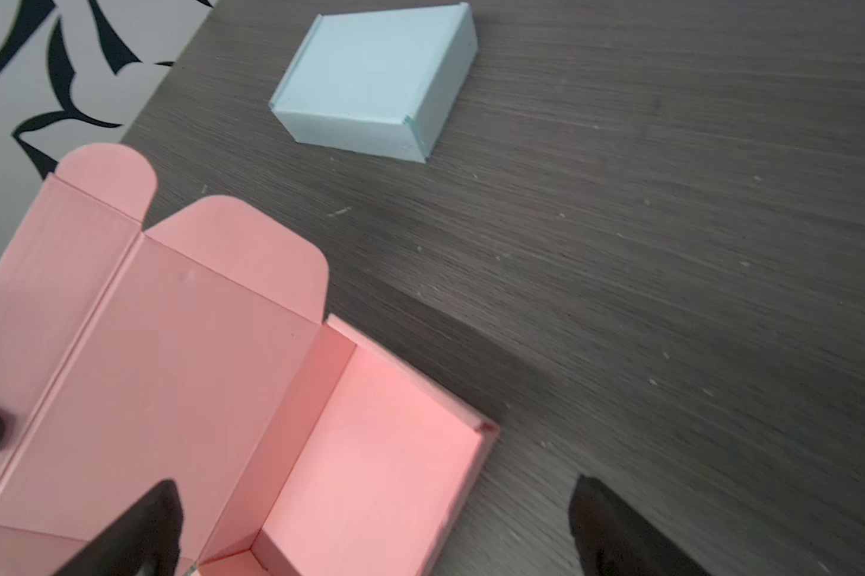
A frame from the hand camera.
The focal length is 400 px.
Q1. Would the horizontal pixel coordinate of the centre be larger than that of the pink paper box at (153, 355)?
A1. yes

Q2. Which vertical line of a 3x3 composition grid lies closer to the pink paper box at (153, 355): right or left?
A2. left

